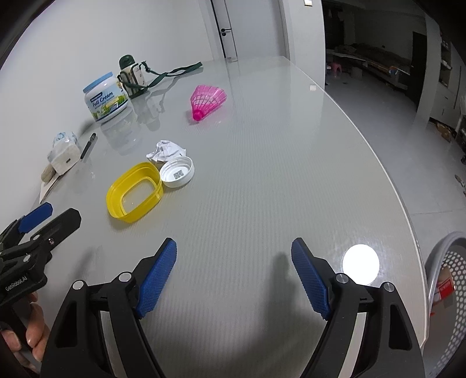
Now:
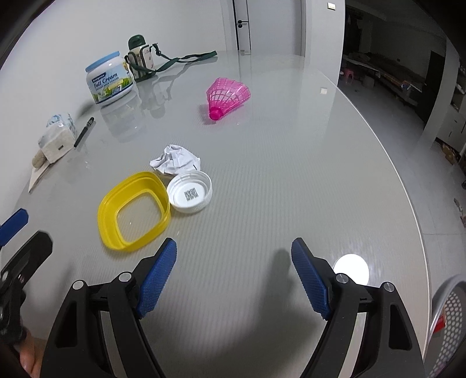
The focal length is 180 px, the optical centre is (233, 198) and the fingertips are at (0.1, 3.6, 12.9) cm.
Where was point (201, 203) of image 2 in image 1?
[187, 180]
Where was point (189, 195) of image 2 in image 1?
[177, 175]
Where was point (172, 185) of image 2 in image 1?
[164, 169]
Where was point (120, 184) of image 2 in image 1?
[124, 175]
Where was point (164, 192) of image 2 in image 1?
[158, 175]
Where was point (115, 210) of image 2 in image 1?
[120, 195]
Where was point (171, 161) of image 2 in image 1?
[162, 152]
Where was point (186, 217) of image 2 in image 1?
[175, 191]
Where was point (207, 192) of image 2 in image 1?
[190, 171]
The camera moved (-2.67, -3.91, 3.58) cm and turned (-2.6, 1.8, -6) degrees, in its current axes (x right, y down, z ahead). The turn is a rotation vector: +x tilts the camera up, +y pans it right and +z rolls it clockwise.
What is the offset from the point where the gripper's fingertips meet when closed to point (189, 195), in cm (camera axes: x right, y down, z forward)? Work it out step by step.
Match in image 1: (177, 175)
Lens distortion: small
With the camera's turn undone = (177, 175) rotated by (2.6, -1.8, 6) degrees = (173, 160)
Disparity in y = 160 - 195 = -35 px
Pixels from centre = 160 - 198 = -38 px
Depth = (focal length * move down - pixels from centre * move ahead) / disparity = (180 * (-3.91) - (-38) * 3.58) / (-35) = (-703.8 - (-136.04)) / (-35) = -567.76 / (-35) = 16.2 cm
Right of the camera = (x - centre x) * depth / focal length = (189 - 233) * 16.2 / 180 = -4.0 cm
Down from the camera = (y - centre y) * depth / focal length = (195 - 198) * 16.2 / 180 = -0.3 cm
Offset = (right, down, depth) - fingertips = (-4.0, -0.3, 16.2) - (0.1, 3.6, 12.9) = (-4.1, -3.9, 3.3) cm
Between the fingers? no
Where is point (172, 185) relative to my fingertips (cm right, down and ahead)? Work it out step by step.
Match in image 1: (164, 169)
Lens distortion: too large to triangulate
Depth ≈ 15.5 cm
Right of the camera ≈ -5.5 cm
Down from the camera ≈ -1.2 cm
Offset = (right, down, depth) - fingertips = (-5.5, -1.2, 15.5) - (0.1, 3.6, 12.9) = (-5.6, -4.8, 2.6) cm
Between the fingers? no
